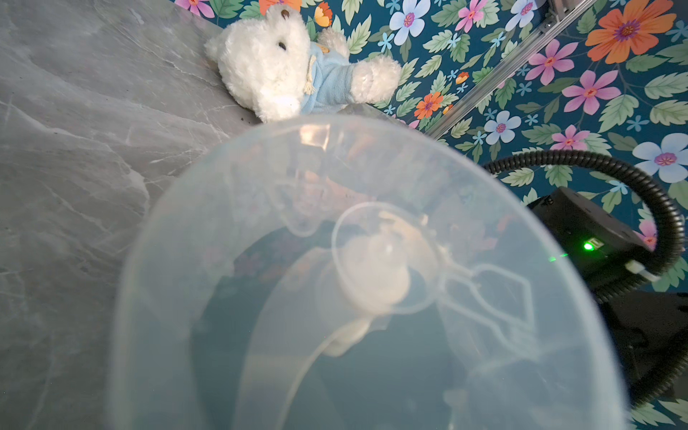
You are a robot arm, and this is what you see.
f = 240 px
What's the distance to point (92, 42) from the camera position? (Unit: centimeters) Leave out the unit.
24.2
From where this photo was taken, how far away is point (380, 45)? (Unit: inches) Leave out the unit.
20.8
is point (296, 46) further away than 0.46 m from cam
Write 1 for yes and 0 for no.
0
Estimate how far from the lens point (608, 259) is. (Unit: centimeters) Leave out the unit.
15.9
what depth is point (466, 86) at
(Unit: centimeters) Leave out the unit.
69.1
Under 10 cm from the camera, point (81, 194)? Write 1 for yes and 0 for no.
0
